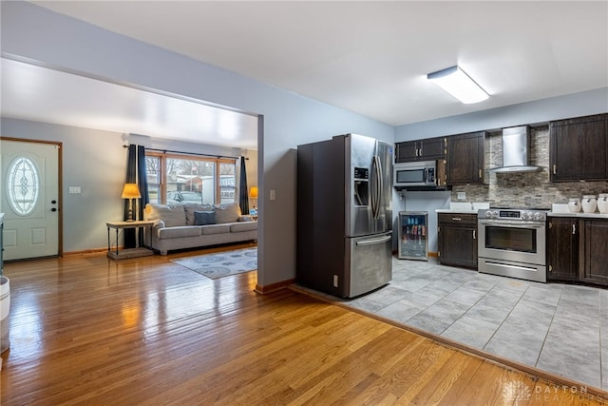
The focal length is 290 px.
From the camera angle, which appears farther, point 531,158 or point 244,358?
point 531,158

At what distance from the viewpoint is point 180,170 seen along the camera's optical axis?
24.1ft

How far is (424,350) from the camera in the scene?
2.22 m

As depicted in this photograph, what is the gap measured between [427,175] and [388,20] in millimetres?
3377

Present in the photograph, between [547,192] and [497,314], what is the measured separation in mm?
2575

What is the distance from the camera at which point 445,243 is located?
4.74m

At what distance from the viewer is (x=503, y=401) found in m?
1.66

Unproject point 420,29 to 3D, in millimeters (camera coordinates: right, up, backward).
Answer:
(964, 1441, -2389)

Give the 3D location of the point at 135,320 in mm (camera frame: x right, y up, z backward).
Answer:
(-1593, -1113, -2723)

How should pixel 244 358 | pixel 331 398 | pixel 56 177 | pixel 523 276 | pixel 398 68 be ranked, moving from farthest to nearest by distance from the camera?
pixel 56 177, pixel 523 276, pixel 398 68, pixel 244 358, pixel 331 398

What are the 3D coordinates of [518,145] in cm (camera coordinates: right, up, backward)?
(319, 86, -429)

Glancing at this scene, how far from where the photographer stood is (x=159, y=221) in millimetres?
5930

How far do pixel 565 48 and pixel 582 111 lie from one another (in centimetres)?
167

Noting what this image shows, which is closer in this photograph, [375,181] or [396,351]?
[396,351]

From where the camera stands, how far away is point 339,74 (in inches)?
128

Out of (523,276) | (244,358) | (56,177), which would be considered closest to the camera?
(244,358)

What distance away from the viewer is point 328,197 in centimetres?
343

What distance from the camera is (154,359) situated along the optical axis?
81.7 inches

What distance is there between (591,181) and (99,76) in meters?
5.80

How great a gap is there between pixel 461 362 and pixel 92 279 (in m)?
4.55

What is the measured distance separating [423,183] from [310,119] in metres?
2.47

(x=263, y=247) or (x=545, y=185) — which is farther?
(x=545, y=185)

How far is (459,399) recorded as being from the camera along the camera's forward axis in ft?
5.49
